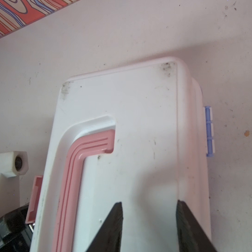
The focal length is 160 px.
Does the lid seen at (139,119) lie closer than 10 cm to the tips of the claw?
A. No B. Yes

B

